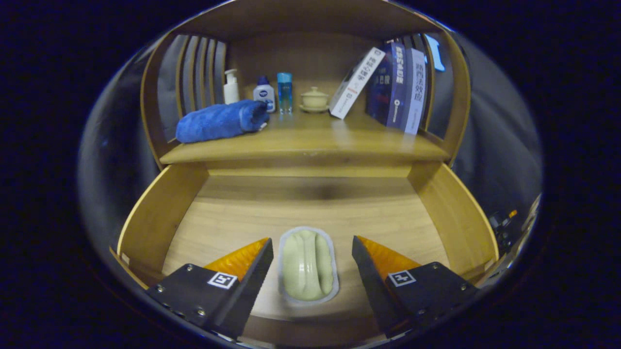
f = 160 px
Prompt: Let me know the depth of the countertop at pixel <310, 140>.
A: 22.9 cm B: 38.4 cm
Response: A: 22.9 cm

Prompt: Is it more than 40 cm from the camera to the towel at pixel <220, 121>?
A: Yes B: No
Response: B: No

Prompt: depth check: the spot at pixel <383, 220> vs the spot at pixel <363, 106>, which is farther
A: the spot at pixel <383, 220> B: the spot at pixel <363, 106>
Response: B: the spot at pixel <363, 106>

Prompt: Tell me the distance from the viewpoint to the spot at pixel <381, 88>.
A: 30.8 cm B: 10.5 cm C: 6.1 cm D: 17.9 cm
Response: A: 30.8 cm

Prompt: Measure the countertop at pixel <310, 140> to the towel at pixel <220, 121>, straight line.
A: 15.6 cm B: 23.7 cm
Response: A: 15.6 cm

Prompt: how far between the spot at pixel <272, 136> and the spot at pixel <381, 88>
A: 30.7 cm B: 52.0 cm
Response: A: 30.7 cm

